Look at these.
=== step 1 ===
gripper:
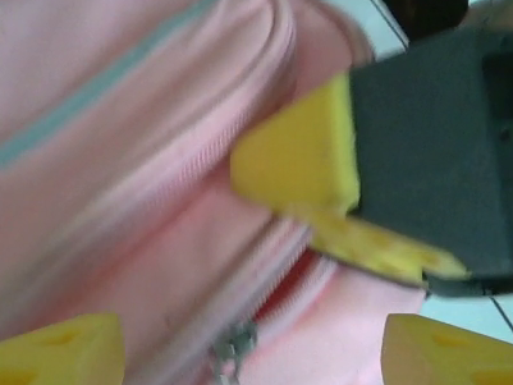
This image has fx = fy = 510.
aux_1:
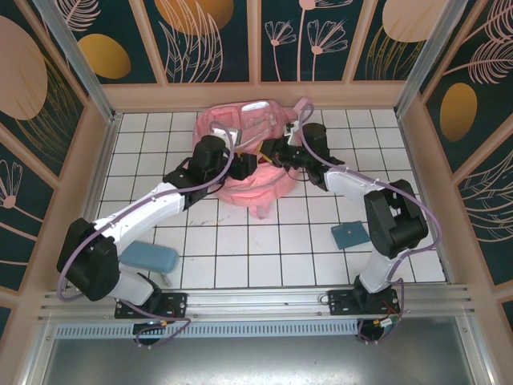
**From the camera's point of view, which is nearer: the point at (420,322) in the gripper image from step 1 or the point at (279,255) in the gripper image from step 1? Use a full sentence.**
Comparing how far the point at (420,322) in the gripper image from step 1 and the point at (279,255) in the gripper image from step 1 are from the camera, the nearer is the point at (420,322) in the gripper image from step 1.

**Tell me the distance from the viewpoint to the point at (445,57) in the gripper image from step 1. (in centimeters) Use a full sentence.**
In camera coordinates, the point at (445,57) in the gripper image from step 1 has a depth of 12.0 centimeters.

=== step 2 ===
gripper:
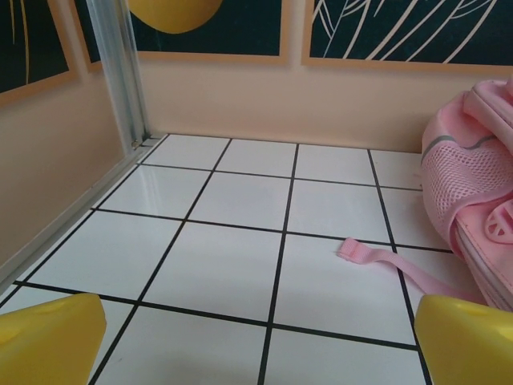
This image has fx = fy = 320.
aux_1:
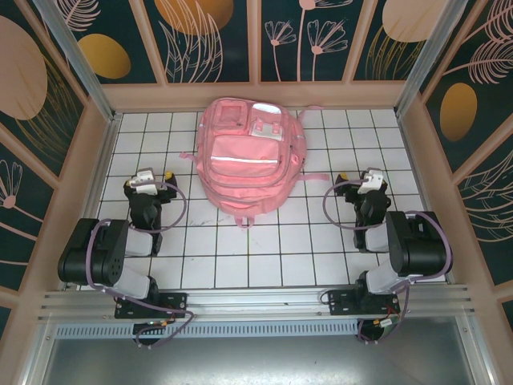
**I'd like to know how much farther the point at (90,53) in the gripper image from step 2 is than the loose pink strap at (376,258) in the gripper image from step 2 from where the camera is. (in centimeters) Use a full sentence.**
The point at (90,53) in the gripper image from step 2 is more remote from the camera than the loose pink strap at (376,258) in the gripper image from step 2 by 15.1 centimeters.

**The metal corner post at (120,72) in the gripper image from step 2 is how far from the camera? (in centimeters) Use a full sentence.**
The distance from the camera to the metal corner post at (120,72) in the gripper image from step 2 is 46.0 centimeters.

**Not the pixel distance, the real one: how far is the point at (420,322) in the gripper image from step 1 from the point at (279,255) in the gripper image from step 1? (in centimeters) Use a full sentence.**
The estimated distance from the point at (279,255) in the gripper image from step 1 to the point at (420,322) in the gripper image from step 1 is 6.5 centimeters.

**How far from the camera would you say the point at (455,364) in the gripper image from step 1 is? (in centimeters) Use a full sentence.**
Looking through the camera, the point at (455,364) in the gripper image from step 1 is about 7.4 centimeters away.

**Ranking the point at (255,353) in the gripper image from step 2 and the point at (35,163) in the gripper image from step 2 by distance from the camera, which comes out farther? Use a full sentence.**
Between the point at (35,163) in the gripper image from step 2 and the point at (255,353) in the gripper image from step 2, the one that lies farther from the camera is the point at (35,163) in the gripper image from step 2.

